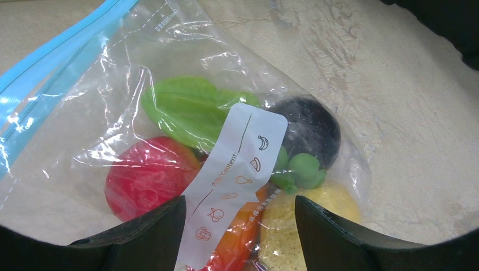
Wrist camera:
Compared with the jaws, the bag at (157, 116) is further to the left in the image.
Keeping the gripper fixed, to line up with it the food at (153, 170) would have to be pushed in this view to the right.
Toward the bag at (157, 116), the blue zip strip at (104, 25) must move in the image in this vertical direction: down.
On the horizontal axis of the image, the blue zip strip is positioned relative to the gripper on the left.
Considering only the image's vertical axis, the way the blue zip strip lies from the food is up.
